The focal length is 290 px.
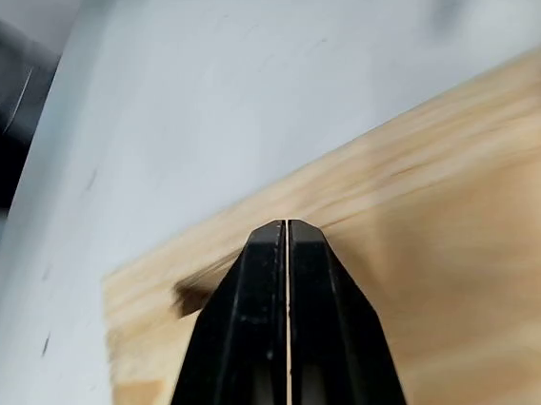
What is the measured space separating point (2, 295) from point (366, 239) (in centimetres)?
21.8

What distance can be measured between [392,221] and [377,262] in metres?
0.01

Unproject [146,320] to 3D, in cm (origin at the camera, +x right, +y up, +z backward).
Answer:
(-5.6, -5.3, -13.0)

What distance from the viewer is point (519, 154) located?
84 mm

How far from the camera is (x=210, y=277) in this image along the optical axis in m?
0.12

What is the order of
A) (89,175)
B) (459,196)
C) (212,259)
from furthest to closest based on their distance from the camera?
(89,175), (212,259), (459,196)

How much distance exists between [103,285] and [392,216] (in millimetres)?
142

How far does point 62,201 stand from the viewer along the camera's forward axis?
190mm

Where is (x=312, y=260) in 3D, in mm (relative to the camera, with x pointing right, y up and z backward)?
(11, -14, -71)

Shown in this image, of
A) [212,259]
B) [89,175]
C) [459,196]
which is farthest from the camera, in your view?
[89,175]

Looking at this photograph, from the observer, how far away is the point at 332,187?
0.11 metres

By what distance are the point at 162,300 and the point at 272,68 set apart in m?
0.13

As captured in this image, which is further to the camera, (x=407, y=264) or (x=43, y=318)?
(x=43, y=318)

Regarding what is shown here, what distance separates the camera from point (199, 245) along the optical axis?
12.6cm

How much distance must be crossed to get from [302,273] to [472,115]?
79 mm

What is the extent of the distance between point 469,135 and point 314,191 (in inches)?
2.11

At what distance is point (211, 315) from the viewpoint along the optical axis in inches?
2.42

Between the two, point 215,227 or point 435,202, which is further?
point 215,227

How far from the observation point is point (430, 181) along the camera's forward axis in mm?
93

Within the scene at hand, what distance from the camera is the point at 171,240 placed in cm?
14.8

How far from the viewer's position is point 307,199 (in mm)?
112

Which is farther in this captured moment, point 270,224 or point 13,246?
point 13,246

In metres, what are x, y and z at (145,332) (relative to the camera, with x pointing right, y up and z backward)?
(-0.056, -0.058, -0.129)
